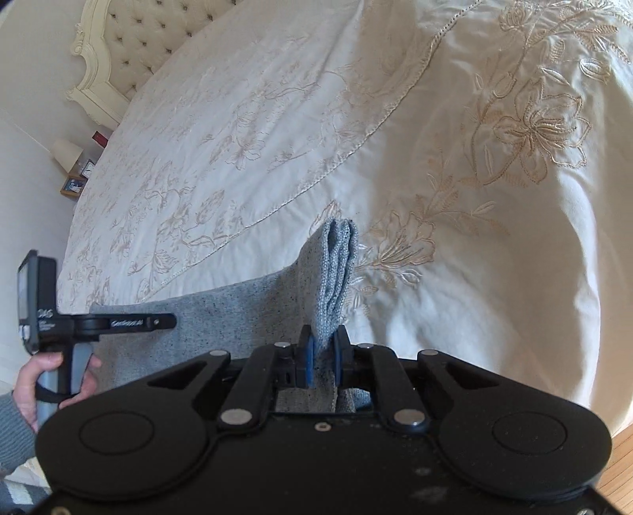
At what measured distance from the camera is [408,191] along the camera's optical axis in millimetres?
218

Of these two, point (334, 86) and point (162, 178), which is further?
point (162, 178)

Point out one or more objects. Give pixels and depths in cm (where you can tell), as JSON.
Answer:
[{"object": "tufted cream headboard", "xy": [130, 47], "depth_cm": 110.3}, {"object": "small lamp", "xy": [67, 152]}, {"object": "pants", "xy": [334, 269], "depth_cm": 14.3}]

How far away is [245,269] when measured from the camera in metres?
0.305

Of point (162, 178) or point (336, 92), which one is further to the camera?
point (162, 178)

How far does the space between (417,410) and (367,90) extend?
344mm

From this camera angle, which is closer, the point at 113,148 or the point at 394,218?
the point at 394,218

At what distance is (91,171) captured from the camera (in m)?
1.486

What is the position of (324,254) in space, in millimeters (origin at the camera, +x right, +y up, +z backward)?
(0, 4, -144)

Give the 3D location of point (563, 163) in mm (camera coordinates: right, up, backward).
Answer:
(115, 48, -101)

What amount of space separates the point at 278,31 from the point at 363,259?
0.790 metres

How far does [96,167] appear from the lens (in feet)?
3.673

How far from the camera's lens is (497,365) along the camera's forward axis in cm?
14.6

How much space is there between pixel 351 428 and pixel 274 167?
0.348m

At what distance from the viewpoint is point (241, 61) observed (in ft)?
2.207

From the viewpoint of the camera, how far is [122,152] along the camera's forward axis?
95.1 cm

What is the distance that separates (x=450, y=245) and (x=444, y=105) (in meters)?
0.105

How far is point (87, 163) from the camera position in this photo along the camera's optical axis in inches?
58.82
